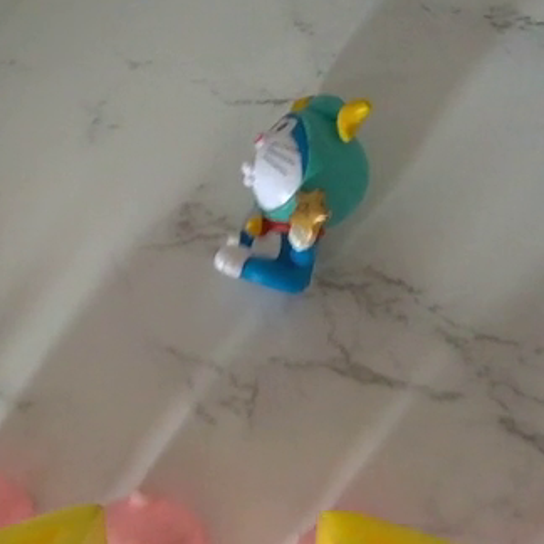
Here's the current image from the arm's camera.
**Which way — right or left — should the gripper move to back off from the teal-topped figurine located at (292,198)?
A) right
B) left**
B)

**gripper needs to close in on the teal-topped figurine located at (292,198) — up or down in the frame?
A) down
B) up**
B)

